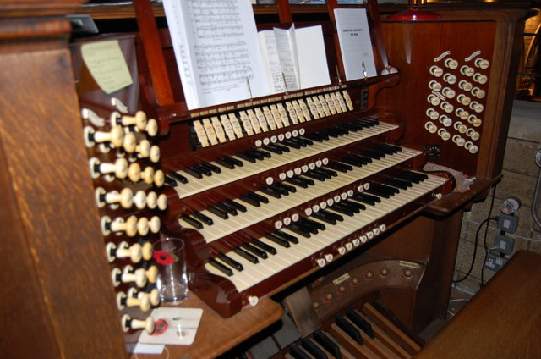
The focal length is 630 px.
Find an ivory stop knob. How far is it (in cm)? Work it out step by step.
Position in the image: (108, 168)
Edge pixels: (90, 166), (127, 168)
Size in pixels = √((127 − 90)² + (168 − 166)²) = 37 px
Actual size ≈ 8.1 cm
Distance from the camera = focal length × actual size ÷ size in pixels = 630 × 8.1 ÷ 37 = 137.9 cm
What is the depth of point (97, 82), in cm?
144.7
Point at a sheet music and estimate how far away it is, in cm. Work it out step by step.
Position in the image: (355, 42)
Edge pixels: (348, 8), (362, 78)
Size in pixels = √((362 − 348)² + (78 − 8)²) = 71 px
Actual size ≈ 25.3 cm
Distance from the camera = focal length × actual size ÷ size in pixels = 630 × 25.3 ÷ 71 = 224.5 cm
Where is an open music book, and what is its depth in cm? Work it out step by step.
Position in the image: (294, 57)
Edge pixels: (259, 31), (329, 83)
Size in pixels = √((329 − 259)² + (83 − 31)²) = 87 px
Actual size ≈ 27.8 cm
Distance from the camera = focal length × actual size ÷ size in pixels = 630 × 27.8 ÷ 87 = 201.3 cm
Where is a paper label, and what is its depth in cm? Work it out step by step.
Position in the image: (106, 65)
Edge pixels: (91, 43), (122, 87)
Size in pixels = √((122 − 91)² + (87 − 43)²) = 54 px
Actual size ≈ 12.7 cm
Distance from the camera = focal length × actual size ÷ size in pixels = 630 × 12.7 ÷ 54 = 148.2 cm
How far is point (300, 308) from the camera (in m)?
2.244
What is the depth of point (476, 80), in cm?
231.2
